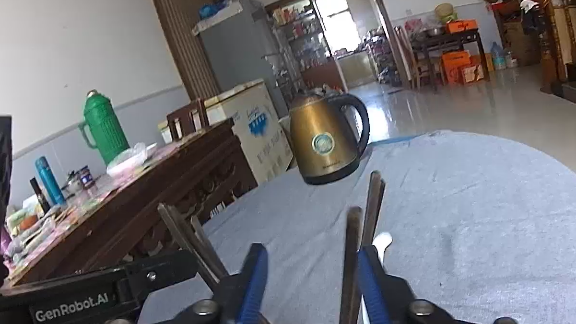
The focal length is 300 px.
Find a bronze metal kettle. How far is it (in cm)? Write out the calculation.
Pixel: (326, 149)
Opposite edges: (328, 96), (332, 180)
Apparent span = √((332 − 328)² + (180 − 96)²) = 84 px
Real span ≈ 20.7 cm
Distance = focal length × real span ÷ apparent span = 300 × 20.7 ÷ 84 = 73.9 cm
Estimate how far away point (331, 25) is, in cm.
438.1
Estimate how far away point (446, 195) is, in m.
0.494
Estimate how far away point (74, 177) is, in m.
0.983
